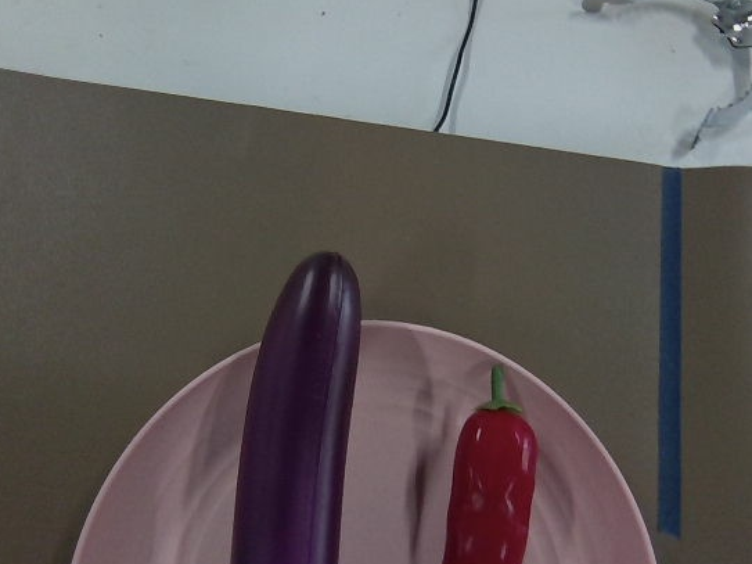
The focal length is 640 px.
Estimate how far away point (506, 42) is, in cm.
52.6
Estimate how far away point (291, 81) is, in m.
0.504
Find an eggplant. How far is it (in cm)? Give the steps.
Pixel: (288, 491)
Endpoints: (243, 437), (345, 447)
Span in the image = √((345 − 243)² + (447 − 437)²) = 102 px
True span ≈ 3.9 cm
Distance = focal length × true span / span in the image = 640 × 3.9 / 102 = 24.5 cm
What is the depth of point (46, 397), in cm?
30.1
